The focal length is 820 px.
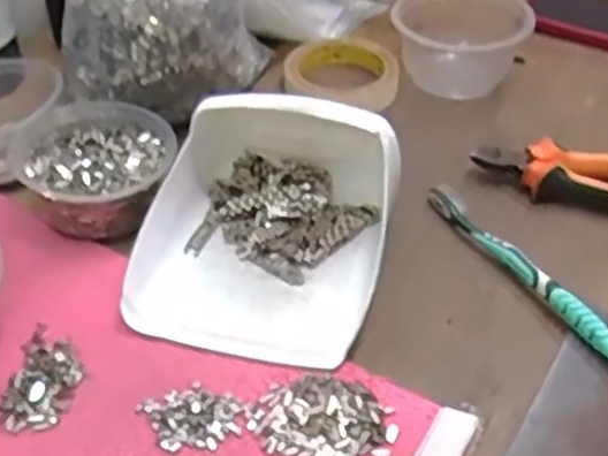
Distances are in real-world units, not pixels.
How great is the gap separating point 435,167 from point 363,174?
0.326 feet

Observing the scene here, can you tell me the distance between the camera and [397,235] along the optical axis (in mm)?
571

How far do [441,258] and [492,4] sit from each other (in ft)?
0.956

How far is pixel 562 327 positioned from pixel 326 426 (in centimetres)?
17.0

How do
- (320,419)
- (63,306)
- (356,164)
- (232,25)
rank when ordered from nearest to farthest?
(320,419) → (63,306) → (356,164) → (232,25)

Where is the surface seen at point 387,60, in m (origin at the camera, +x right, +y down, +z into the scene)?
(0.072, -0.145, 0.719)

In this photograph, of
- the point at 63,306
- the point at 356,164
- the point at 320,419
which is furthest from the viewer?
the point at 356,164

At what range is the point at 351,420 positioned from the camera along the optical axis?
0.452m

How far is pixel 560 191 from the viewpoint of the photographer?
606 mm

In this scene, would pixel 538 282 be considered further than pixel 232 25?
No

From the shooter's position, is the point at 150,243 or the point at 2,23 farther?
the point at 2,23

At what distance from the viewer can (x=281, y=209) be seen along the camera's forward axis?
1.867ft

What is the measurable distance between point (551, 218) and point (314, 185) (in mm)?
173

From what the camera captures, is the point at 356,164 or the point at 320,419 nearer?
the point at 320,419

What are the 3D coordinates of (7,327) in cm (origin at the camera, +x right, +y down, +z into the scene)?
(-18.5, 6.2, 50.5)

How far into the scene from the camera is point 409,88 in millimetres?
717

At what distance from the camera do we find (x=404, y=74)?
71.9cm

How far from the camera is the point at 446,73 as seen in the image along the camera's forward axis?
28.72 inches

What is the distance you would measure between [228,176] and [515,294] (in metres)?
0.217

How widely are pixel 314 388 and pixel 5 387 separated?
180 mm

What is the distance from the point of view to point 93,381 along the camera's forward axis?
47.5cm

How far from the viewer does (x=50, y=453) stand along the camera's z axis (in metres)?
0.442

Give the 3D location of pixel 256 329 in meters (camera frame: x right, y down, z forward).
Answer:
(-0.029, 0.063, 0.505)
